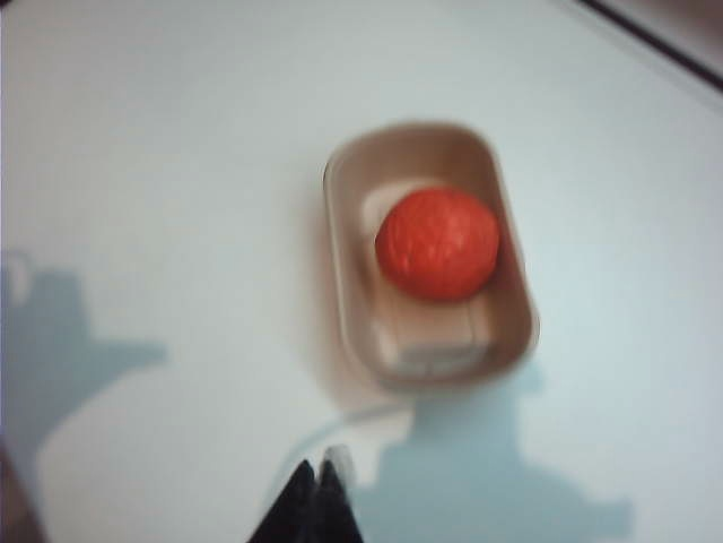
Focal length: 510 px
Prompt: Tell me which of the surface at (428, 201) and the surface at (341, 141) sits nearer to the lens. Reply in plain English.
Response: The nearer one is the surface at (428, 201).

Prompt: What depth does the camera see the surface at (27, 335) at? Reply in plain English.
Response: Maybe 370 millimeters.

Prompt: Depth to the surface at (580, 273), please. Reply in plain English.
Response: 342 millimeters or so.

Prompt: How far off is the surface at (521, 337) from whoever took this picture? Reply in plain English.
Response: Looks like 283 millimeters.

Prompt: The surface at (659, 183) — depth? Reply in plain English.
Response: Maybe 362 millimeters.

